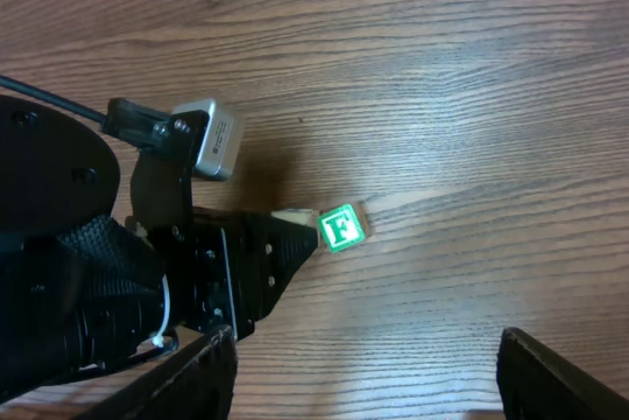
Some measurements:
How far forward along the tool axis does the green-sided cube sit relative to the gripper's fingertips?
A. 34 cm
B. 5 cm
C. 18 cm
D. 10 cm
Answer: C
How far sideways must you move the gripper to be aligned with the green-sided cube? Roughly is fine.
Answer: left 2 cm
